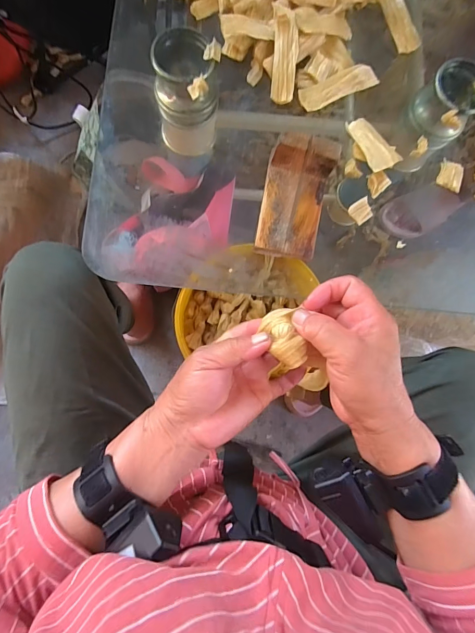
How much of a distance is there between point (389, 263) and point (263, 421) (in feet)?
1.548

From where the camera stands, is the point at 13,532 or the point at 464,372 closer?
the point at 13,532

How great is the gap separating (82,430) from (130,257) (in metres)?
0.178

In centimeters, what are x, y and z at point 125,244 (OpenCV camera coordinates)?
(-11.6, -7.5, 36.8)

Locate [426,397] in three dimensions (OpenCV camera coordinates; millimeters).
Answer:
(205, 88, 389)

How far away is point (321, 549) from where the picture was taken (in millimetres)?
311

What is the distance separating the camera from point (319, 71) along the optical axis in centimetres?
40.1

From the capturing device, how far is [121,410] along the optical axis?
36.3 centimetres

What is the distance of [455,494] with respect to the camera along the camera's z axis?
0.249 m

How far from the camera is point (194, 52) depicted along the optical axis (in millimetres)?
415

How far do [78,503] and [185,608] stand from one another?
11.5 centimetres

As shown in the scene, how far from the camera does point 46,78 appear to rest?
0.835 meters

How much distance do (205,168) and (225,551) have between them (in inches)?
20.66

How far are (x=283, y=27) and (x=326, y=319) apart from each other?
1.120 feet

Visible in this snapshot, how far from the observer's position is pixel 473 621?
9.58 inches

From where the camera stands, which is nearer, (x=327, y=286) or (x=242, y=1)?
(x=327, y=286)

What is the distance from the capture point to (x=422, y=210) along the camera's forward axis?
0.855 m

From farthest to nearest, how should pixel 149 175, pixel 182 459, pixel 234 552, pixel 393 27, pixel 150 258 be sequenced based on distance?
pixel 149 175 > pixel 393 27 > pixel 150 258 > pixel 182 459 > pixel 234 552

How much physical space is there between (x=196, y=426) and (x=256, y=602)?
0.116 m

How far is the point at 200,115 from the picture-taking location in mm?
465

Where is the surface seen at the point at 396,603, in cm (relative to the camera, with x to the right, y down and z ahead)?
(10.6, 19.2, 24.1)

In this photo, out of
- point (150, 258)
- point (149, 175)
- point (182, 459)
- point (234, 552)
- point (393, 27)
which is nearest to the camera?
point (234, 552)

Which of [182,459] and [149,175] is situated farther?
[149,175]
